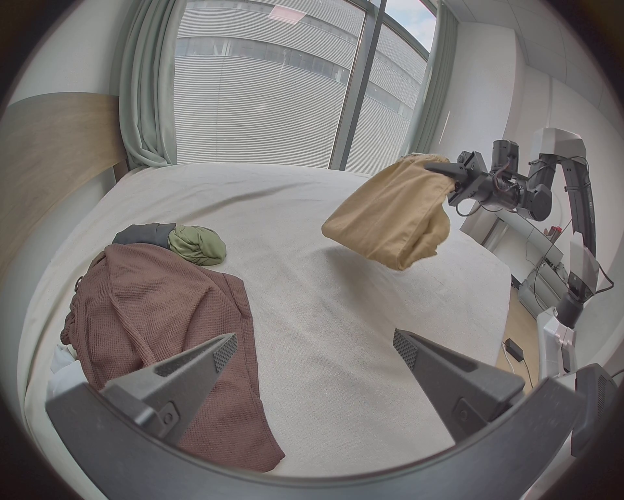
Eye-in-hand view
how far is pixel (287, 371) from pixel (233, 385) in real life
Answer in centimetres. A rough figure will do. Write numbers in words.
seven centimetres
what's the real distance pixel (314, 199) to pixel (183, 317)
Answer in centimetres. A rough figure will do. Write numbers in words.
sixty centimetres
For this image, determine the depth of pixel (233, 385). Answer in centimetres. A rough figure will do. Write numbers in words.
fifteen centimetres
